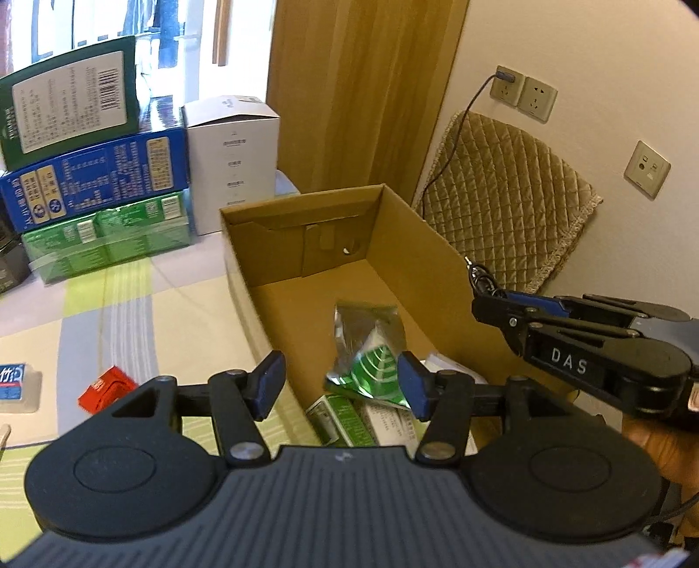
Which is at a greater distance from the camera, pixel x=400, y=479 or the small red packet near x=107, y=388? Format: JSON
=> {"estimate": "small red packet near x=107, y=388"}
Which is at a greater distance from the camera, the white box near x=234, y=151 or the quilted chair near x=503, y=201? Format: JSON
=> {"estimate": "quilted chair"}
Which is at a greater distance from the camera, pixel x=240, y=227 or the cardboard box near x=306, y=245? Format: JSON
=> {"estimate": "cardboard box near x=306, y=245"}
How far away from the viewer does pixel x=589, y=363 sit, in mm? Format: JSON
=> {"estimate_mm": 103}
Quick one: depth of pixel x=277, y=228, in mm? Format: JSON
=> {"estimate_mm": 362}
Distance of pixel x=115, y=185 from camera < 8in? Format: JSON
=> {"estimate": false}
